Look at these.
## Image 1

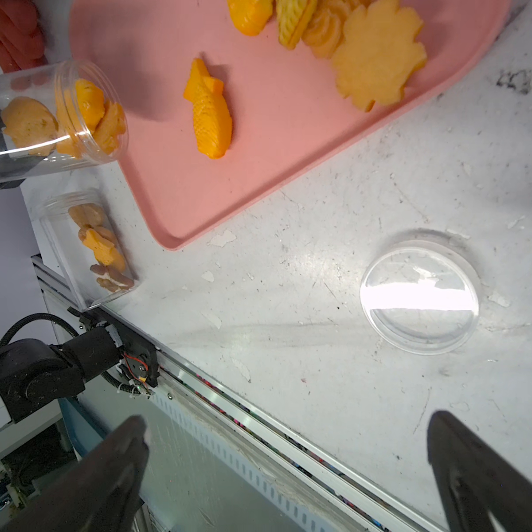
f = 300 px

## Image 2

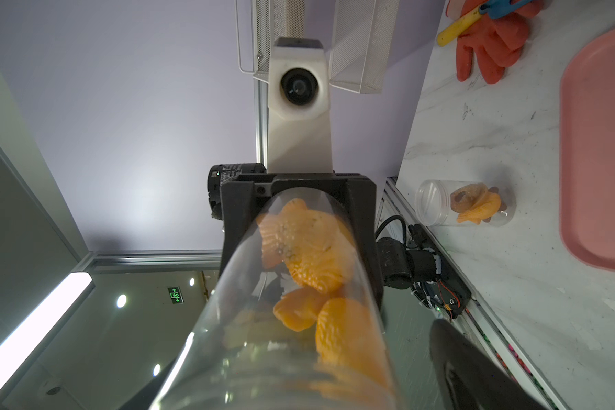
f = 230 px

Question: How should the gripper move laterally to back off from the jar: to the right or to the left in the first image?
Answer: right

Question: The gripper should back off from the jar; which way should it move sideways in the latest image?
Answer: left

